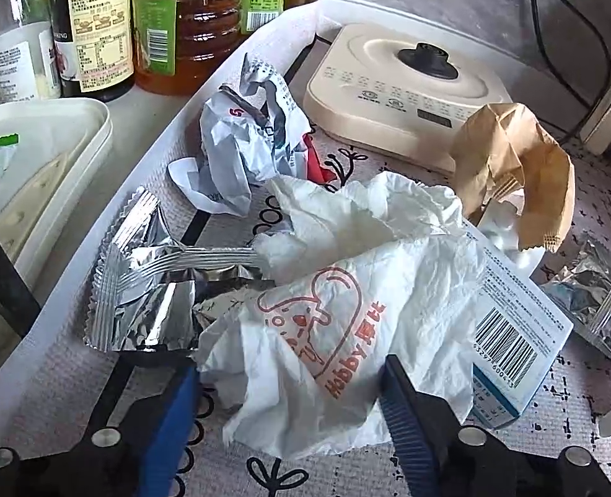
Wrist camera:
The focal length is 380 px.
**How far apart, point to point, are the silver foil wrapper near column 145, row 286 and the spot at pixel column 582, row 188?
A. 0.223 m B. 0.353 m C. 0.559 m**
B.

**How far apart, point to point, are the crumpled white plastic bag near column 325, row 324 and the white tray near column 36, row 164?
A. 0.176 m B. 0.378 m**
A.

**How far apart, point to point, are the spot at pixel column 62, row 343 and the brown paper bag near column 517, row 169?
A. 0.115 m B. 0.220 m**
B.

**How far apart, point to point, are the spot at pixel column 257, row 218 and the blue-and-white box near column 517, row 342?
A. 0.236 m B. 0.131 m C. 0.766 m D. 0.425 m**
B.

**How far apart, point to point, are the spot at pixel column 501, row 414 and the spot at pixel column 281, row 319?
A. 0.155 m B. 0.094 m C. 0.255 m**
B.

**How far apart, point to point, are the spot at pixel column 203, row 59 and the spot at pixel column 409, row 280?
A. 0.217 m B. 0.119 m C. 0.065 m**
A.

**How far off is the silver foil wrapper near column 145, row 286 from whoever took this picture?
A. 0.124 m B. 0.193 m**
A.

